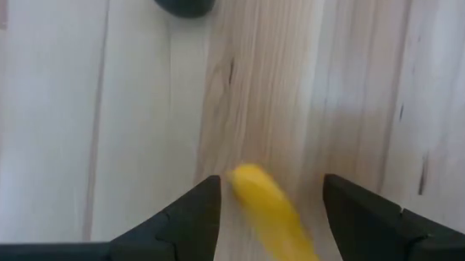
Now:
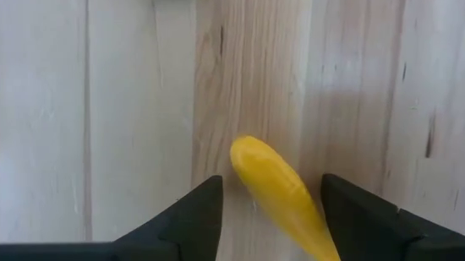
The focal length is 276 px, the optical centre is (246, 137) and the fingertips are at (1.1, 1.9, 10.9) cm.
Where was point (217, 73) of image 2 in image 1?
[225, 101]
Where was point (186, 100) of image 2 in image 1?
[193, 124]
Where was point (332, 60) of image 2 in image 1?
[335, 94]
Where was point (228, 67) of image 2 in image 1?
[236, 97]
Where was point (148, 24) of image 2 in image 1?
[162, 52]
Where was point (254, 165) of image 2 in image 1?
[252, 191]
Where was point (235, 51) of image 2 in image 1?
[243, 82]
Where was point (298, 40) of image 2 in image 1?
[304, 75]
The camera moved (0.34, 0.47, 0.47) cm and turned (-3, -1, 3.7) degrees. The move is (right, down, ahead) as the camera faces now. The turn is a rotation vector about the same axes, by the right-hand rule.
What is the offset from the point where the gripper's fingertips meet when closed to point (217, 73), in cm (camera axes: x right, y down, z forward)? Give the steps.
Same point in image 1: (225, 101)
Lens distortion: small
With the camera's turn undone = (225, 101) rotated by (3, 1, -3.7) degrees = (227, 88)
Parallax in y = 88 − 73 = 15 px
Pixels from centre = 88 − 137 = -49 px
Depth = (focal length × move down − pixels from centre × move ahead) ÷ parallax = (276 × 0.47 − (-49) × 0.47) ÷ 15 = (129.72 − (-23.03)) ÷ 15 = 152.75 ÷ 15 = 10.2 cm
Right of the camera = (x − centre x) × depth ÷ focal length = (217 − 246) × 10.2 ÷ 276 = -1.1 cm
Down from the camera = (y − centre y) × depth ÷ focal length = (73 − 137) × 10.2 ÷ 276 = -2.4 cm
From the fingertips = (right, down, depth) − fingertips = (-1.1, -2.4, 10.2) − (1.1, 1.9, 10.9) = (-2.2, -4.3, -0.7) cm
Would closing now pinch that exact spot? no
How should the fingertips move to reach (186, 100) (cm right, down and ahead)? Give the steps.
Same point in image 1: (193, 124)
Lens distortion: small
With the camera's turn undone = (193, 124) rotated by (3, 1, -3.7) degrees = (197, 113)
Parallax in y = 113 − 100 = 13 px
Pixels from centre = 113 − 137 = -24 px
Depth = (focal length × move down − pixels from centre × move ahead) ÷ parallax = (276 × 0.47 − (-24) × 0.47) ÷ 13 = (129.72 − (-11.28)) ÷ 13 = 141 ÷ 13 = 10.8 cm
Right of the camera = (x − centre x) × depth ÷ focal length = (186 − 246) × 10.8 ÷ 276 = -2.3 cm
Down from the camera = (y − centre y) × depth ÷ focal length = (100 − 137) × 10.8 ÷ 276 = -1.4 cm
From the fingertips = (right, down, depth) − fingertips = (-2.3, -1.4, 10.8) − (1.1, 1.9, 10.9) = (-3.4, -3.3, -0.1) cm
Would closing now pinch that exact spot? no
